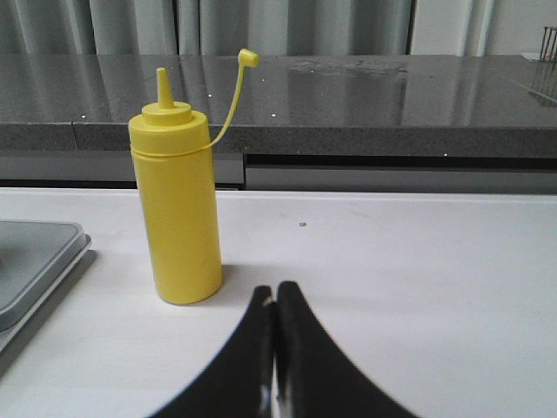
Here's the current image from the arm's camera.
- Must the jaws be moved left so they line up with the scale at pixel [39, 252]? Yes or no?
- yes
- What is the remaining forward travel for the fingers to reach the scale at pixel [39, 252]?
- 26.5 centimeters
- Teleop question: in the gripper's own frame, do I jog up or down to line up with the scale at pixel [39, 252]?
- down
